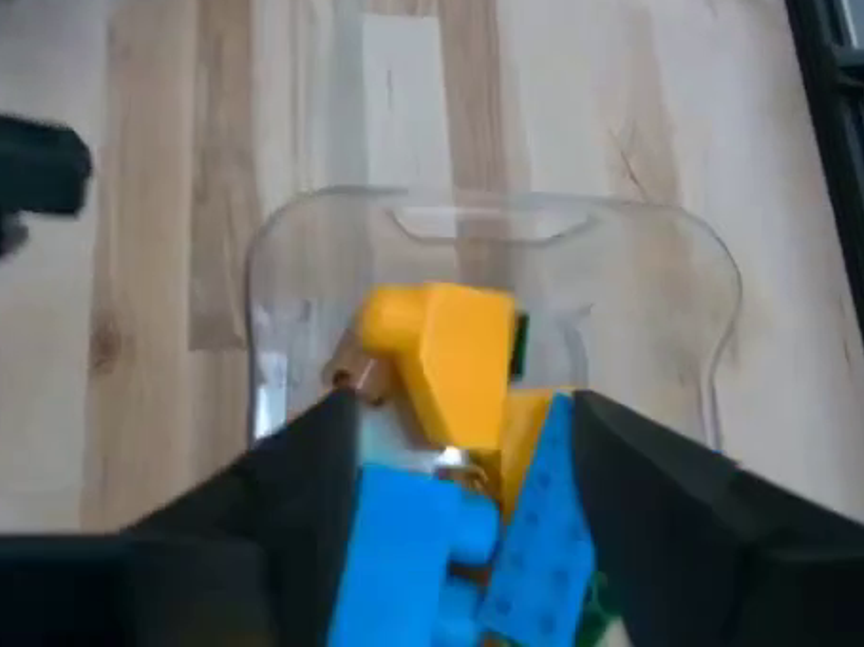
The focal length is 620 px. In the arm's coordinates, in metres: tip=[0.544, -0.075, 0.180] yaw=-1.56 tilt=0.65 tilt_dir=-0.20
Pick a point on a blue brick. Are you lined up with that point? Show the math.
Blue brick: at (545, 558)
Spot straight below the gripper: (367, 454)
Offset right in the image ≈ 0.060 m
Offset up in the image ≈ -0.039 m
Image right, in the arm's axes = (cos(yaw), sin(yaw)) = (cos(-1.56), sin(-1.56)) = (0.011, -1.000)
Image up, in the arm's axes = (-sin(yaw), cos(yaw)) = (1.000, 0.011)
Move = offset right · image right + offset up · image up = 0.060 · (0.011, -1.000) + (-0.039) · (1.000, 0.011) = (-0.038, -0.060) m
Target = tip + move = (0.544, -0.075) + (-0.038, -0.060) = (0.506, -0.135) m
Distance to move = √((-0.038)² + (-0.060)²) = 0.071 m
Lined up (within 0.02 m)? 0.071 ≥ 0.02, so no
